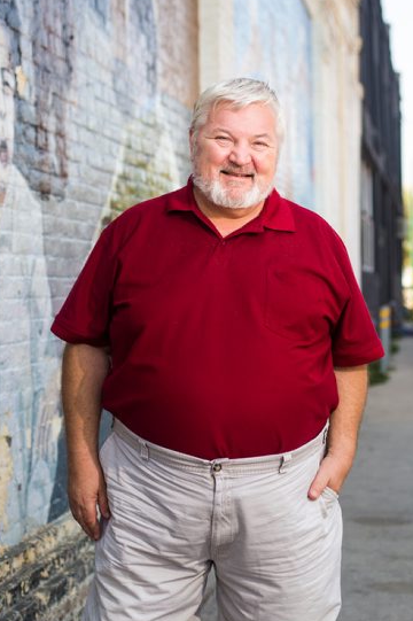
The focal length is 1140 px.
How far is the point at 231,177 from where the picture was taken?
313 centimetres

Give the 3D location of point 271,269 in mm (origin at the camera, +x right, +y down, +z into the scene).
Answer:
(176, -112, 3084)

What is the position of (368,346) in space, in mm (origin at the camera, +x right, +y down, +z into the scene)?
(476, 104, 3331)

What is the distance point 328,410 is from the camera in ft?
10.7

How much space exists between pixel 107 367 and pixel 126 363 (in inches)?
9.3

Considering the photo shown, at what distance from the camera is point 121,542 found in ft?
10.1

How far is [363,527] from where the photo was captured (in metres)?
7.28

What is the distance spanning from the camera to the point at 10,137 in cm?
441

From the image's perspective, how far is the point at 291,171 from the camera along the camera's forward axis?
40.3ft

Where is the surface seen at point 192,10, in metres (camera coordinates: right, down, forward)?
(-0.10, -2.03, 7.74)

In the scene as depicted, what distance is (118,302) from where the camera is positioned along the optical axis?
3.11m

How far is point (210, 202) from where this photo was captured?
321 cm

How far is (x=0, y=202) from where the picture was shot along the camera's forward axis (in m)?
4.29

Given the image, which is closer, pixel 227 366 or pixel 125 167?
pixel 227 366

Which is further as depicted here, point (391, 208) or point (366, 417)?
point (391, 208)

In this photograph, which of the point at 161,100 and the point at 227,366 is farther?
the point at 161,100

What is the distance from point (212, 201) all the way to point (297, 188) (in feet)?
32.0

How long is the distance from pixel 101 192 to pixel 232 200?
259 centimetres

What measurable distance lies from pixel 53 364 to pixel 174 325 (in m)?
1.97

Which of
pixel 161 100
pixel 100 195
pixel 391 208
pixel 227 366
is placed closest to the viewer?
pixel 227 366

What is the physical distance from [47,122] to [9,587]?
1913 millimetres

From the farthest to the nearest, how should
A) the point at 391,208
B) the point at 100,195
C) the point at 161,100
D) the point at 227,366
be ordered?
1. the point at 391,208
2. the point at 161,100
3. the point at 100,195
4. the point at 227,366

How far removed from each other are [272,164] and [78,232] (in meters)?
2.19
